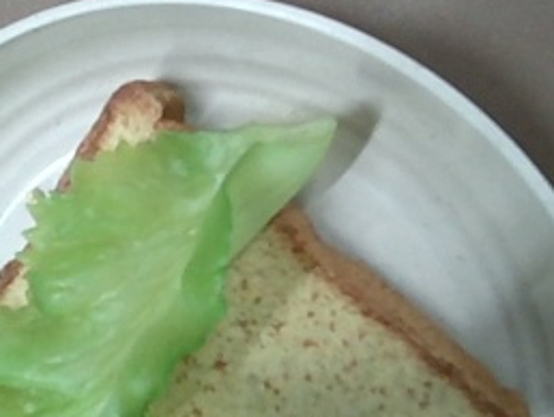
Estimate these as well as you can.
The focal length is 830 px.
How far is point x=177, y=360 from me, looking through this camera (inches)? Somewhere near 6.4 in.
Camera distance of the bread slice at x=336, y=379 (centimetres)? The depth is 19.3 cm.
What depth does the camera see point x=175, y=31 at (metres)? Around 0.185 m.
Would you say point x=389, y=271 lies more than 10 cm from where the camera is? yep
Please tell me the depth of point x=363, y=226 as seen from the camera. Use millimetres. Roughly 196 mm.
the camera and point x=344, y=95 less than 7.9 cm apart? nope
